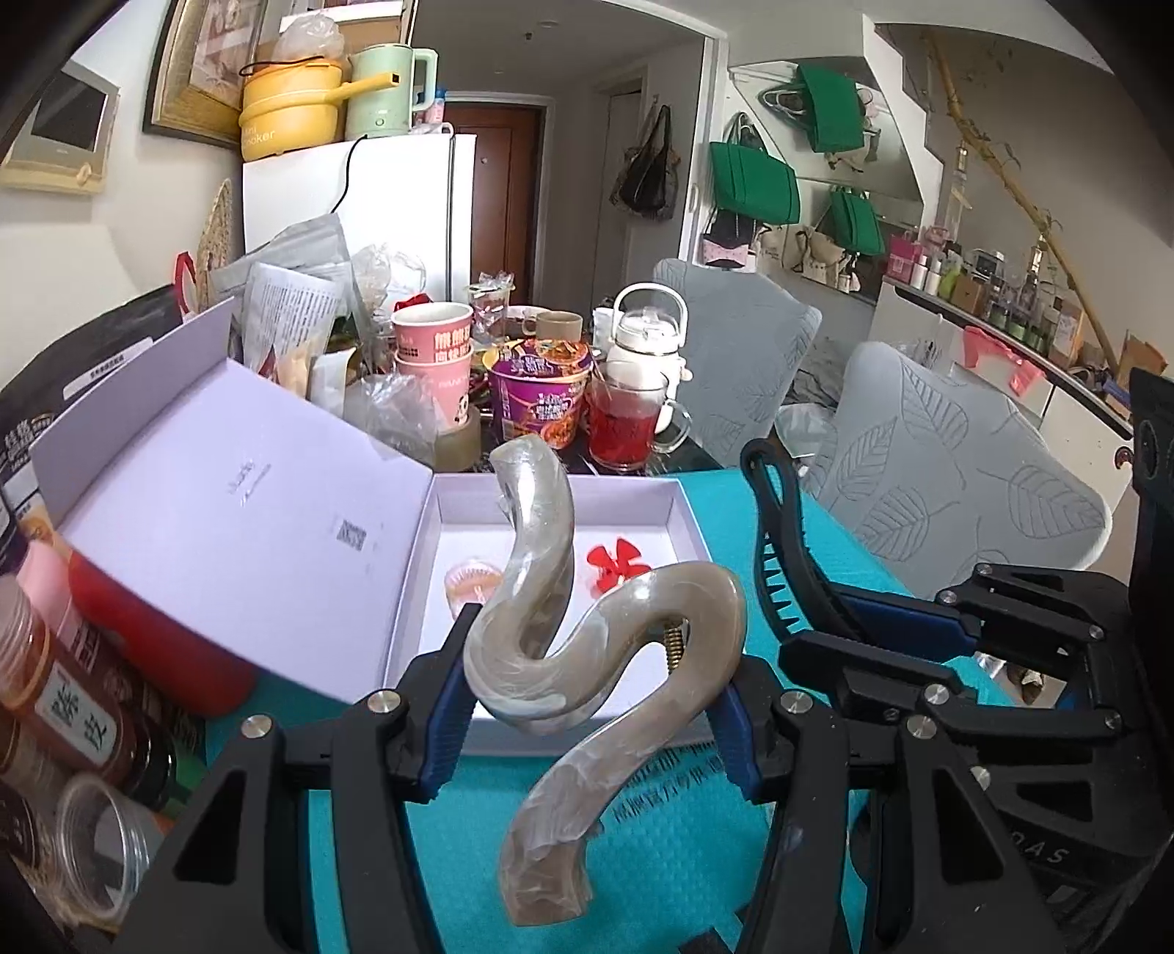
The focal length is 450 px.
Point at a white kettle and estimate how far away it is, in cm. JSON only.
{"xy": [646, 336], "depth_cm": 51.4}
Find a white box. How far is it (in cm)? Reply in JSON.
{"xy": [202, 485], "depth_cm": 20.6}
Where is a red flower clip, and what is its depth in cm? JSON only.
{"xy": [625, 555], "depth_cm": 35.7}
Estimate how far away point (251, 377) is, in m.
0.29
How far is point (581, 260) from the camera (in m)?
2.94
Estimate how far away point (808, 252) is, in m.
1.93
